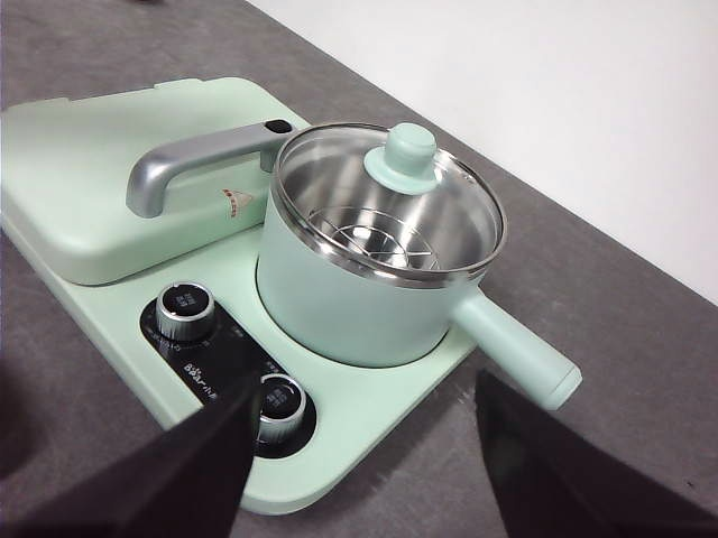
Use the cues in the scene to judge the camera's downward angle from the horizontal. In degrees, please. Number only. 41
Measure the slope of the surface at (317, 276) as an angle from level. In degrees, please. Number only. 89
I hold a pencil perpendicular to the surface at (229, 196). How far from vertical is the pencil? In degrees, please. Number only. 29
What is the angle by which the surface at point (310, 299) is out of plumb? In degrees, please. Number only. 2
